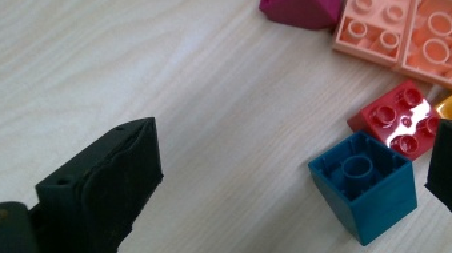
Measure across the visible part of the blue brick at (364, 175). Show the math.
Real size: about 4.0 cm
Edge pixels: (341, 142), (396, 221)
Size in pixels = sqrt((396 - 341)^2 + (221 - 142)^2) = 96 px
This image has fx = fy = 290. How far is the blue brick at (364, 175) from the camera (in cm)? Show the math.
Distance from the camera = focal length * real size / size in pixels = 290 * 4.0 / 96 = 12.1 cm
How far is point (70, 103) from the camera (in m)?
0.145
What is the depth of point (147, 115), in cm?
14.5
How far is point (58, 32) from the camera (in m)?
0.154
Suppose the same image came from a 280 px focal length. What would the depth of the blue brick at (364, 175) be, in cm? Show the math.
Distance from the camera = focal length * real size / size in pixels = 280 * 4.0 / 96 = 11.7 cm
